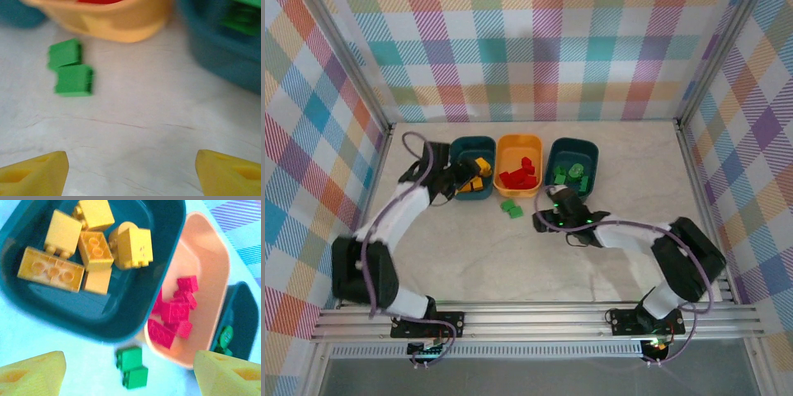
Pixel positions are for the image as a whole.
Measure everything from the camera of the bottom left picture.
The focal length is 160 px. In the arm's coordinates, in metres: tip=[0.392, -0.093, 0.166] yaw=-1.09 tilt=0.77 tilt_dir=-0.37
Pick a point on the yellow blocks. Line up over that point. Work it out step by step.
Yellow blocks: at (95, 251)
Where the gripper would land: (83, 336)
Gap right in the image ≈ 0.027 m
Gap up in the image ≈ 0.095 m
Image right, in the arm's axes = (cos(yaw), sin(yaw)) = (cos(-1.09), sin(-1.09)) = (0.462, -0.887)
Image up, in the arm's axes = (-sin(yaw), cos(yaw)) = (0.887, 0.462)
Move = gap right × image right + gap up × image up = 0.027 × (0.462, -0.887) + 0.095 × (0.887, 0.462) = (0.097, 0.020) m
New position = tip + move = (0.392, -0.093) + (0.097, 0.020) = (0.489, -0.073) m
Length of the move = √(0.097² + 0.020²) = 0.099 m
Lined up before moving (within 0.02 m)? 0.099 ≥ 0.02, so no
